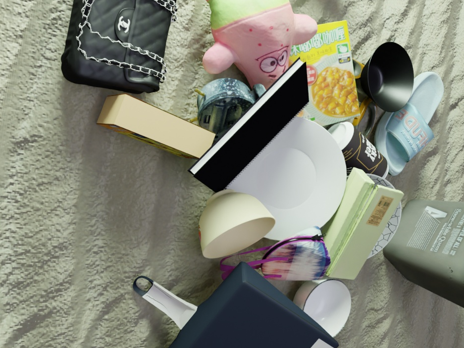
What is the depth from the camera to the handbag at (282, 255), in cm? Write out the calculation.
Edge pixels: (222, 278), (325, 243)
True size parallel to the image plane: about 17.6 cm
Size in pixels = sqrt((325 - 222)^2 + (278 - 243)^2) = 109 px
Focal length: about 450 px
Depth = focal length * true size / size in pixels = 450 * 17.6 / 109 = 72.7 cm
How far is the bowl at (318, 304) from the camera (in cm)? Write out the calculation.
Edge pixels: (302, 283), (346, 322)
True size parallel to the image plane: about 10.5 cm
Size in pixels = sqrt((346 - 302)^2 + (322 - 283)^2) = 59 px
Depth = focal length * true size / size in pixels = 450 * 10.5 / 59 = 80.1 cm
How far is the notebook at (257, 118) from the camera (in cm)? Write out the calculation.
Edge pixels: (306, 65), (195, 178)
True size parallel to the image plane: about 22.7 cm
Size in pixels = sqrt((306 - 195)^2 + (178 - 65)^2) = 158 px
Depth = focal length * true size / size in pixels = 450 * 22.7 / 158 = 64.7 cm
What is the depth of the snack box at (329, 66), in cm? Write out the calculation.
Edge pixels: (317, 25), (333, 124)
True size parallel to the image plane: about 17.1 cm
Size in pixels = sqrt((333 - 317)^2 + (124 - 25)^2) = 100 px
Depth = focal length * true size / size in pixels = 450 * 17.1 / 100 = 77.0 cm
